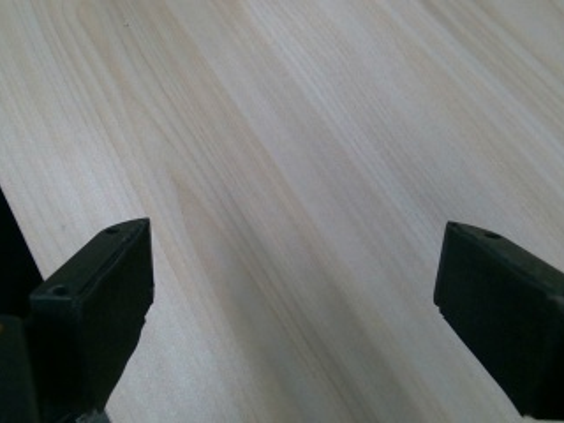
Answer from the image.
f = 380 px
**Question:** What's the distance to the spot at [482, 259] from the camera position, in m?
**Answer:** 0.08 m.

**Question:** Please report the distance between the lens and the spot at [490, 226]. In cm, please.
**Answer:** 16 cm.

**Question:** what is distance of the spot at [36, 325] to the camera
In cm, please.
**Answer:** 6 cm.

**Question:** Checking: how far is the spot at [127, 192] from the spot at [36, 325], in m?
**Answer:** 0.11 m.

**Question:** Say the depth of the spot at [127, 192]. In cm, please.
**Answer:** 16 cm.

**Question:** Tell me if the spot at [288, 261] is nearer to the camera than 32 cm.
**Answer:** Yes.

